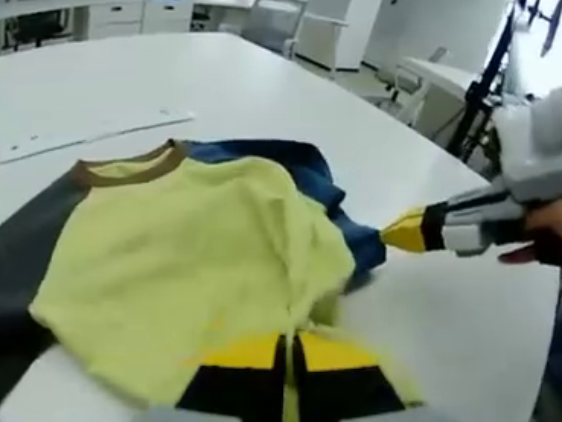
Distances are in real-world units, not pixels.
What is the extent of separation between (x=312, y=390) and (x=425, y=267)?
0.936 ft

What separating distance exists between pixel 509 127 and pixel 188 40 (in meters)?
0.92

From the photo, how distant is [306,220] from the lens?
0.820 feet

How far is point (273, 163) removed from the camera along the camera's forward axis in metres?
0.34

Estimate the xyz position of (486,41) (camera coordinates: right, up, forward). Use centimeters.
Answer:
(287.8, 234.2, 335.7)

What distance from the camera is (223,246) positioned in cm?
28.1

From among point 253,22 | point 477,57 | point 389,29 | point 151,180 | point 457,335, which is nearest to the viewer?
point 457,335

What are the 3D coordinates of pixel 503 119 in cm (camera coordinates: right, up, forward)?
(16.0, 6.5, 18.4)

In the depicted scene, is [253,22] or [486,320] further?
[253,22]

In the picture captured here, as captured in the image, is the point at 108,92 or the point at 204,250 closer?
the point at 204,250

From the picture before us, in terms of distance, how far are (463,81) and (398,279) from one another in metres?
2.24

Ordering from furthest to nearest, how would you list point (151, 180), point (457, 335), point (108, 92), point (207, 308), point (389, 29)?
point (389, 29), point (108, 92), point (151, 180), point (457, 335), point (207, 308)

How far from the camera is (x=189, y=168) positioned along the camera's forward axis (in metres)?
0.35

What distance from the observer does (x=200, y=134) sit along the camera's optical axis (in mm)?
427

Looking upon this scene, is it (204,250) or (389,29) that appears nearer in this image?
(204,250)

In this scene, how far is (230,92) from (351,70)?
4.28 metres

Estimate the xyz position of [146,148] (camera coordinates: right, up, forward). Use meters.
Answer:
(-0.168, 0.077, 0.374)

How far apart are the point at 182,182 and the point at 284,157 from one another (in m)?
0.14

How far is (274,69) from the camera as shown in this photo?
75.9 centimetres

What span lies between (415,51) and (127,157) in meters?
5.00

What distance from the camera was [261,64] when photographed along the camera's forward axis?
30.21 inches

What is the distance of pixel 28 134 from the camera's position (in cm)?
33.8

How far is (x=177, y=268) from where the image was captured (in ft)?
0.82
